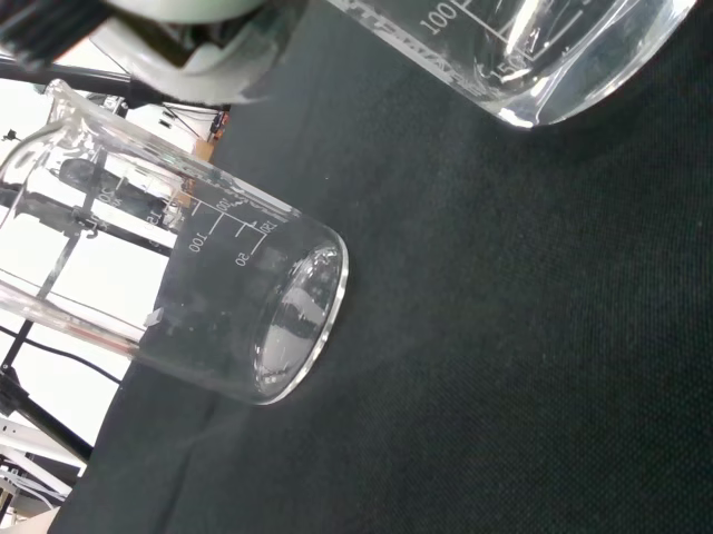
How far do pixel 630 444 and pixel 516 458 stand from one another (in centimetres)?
2.2

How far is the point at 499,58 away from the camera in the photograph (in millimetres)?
134

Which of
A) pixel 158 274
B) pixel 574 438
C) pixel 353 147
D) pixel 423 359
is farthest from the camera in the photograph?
pixel 353 147

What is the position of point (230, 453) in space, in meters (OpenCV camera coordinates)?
(-0.043, 0.062, 0.228)

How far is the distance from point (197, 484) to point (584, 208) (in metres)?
0.173

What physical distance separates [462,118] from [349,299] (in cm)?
6.2

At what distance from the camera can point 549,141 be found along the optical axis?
0.488ft

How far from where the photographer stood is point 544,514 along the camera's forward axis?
4.10 inches

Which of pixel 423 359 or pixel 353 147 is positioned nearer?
pixel 423 359

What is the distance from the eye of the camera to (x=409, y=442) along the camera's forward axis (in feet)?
0.469

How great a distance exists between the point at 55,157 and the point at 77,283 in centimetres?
3.3

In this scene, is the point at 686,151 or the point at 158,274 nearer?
the point at 686,151

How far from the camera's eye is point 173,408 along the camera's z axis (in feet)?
1.040

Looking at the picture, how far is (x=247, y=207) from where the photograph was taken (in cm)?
20.6

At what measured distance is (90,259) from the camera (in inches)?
7.07

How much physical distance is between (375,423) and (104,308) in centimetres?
8.1

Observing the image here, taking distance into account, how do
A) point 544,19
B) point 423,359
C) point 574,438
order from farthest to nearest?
point 423,359 → point 544,19 → point 574,438

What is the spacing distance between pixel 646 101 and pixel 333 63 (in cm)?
24.9

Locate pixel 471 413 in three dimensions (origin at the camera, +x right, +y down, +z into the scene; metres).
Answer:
(0.021, 0.028, 0.130)

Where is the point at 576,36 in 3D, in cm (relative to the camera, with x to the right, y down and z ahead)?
(4.1, -4.4, 12.9)

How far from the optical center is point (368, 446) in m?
0.156

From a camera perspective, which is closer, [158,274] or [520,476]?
[520,476]

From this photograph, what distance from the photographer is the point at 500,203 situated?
0.155 metres
